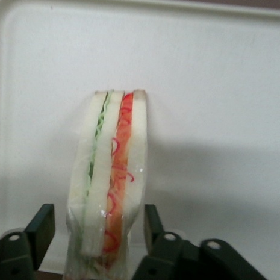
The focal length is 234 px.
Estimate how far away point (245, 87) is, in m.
0.207
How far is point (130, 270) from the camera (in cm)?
15.0
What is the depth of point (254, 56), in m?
0.202
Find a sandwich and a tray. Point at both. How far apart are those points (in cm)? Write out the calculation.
Sandwich: pixel (107, 183), depth ≈ 14.8 cm
Tray: pixel (224, 81), depth ≈ 20.7 cm
Gap in the image plane ≈ 12.9 cm
Depth gap = 20.7 − 14.8 = 5.9 cm
Total distance = √(gap in the image plane² + depth gap²) = √(12.9² + 5.9²) = 14.2 cm
